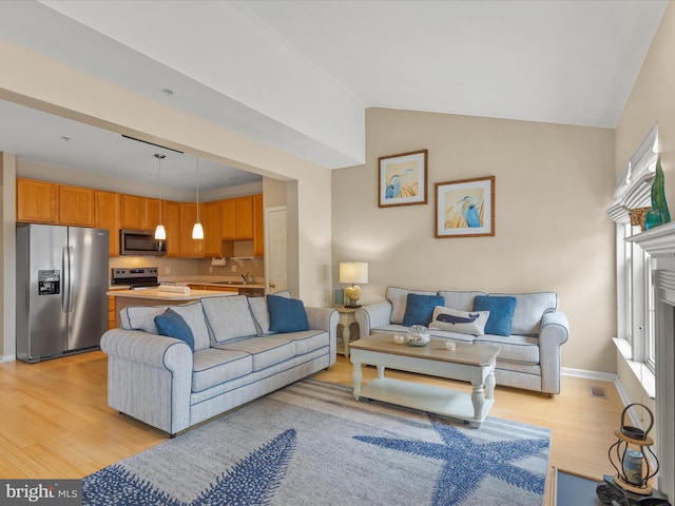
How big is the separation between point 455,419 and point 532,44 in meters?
2.74

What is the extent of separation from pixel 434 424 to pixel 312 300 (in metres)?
2.71

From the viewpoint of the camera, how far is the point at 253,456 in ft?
7.77

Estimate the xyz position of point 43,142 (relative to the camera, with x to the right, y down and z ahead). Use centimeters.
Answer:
(-356, -134, 460)

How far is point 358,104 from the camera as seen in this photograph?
4.95 metres

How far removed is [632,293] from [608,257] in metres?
0.56

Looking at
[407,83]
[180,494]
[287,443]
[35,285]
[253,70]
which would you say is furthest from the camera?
[35,285]

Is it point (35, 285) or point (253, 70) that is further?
point (35, 285)

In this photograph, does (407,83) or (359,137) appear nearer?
(407,83)

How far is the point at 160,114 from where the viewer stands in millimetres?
3312

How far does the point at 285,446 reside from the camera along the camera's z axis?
2494mm

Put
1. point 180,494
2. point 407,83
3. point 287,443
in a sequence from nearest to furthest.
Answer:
point 180,494
point 287,443
point 407,83

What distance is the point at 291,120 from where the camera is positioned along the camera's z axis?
143 inches

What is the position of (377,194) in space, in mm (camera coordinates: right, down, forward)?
(543, -803, 5203)

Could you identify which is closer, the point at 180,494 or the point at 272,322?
the point at 180,494

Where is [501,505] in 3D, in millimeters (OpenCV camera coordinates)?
(826, 1273, 1910)

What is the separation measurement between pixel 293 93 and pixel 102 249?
3785 mm

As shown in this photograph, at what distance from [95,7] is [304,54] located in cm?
190

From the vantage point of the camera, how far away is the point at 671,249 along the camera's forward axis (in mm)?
1466

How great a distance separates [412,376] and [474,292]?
1190mm

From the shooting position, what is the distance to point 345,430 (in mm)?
2723

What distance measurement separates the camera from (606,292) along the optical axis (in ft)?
12.5

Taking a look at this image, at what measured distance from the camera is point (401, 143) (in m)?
4.99
